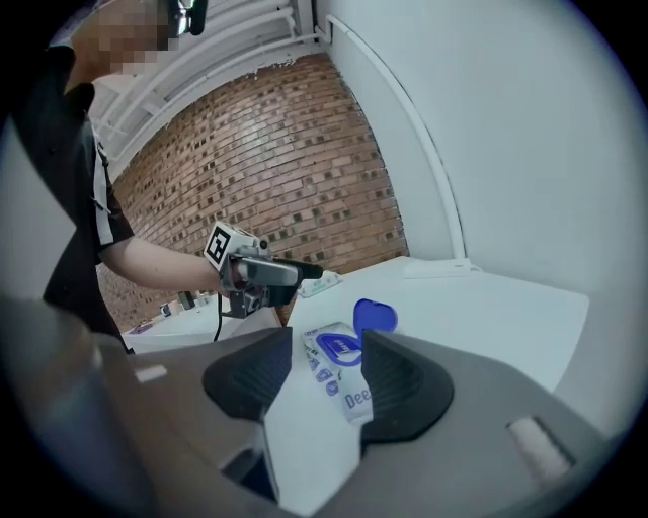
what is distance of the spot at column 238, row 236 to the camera about 217 mm
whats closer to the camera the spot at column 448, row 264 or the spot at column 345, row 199 the spot at column 448, row 264
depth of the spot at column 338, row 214 about 821 mm
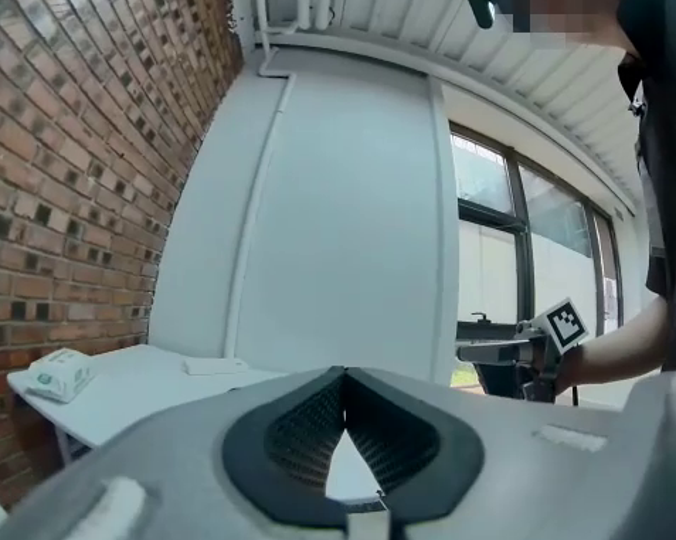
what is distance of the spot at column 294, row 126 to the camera about 982 mm
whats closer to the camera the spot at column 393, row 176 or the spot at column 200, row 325 the spot at column 200, row 325
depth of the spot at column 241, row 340 about 813 mm
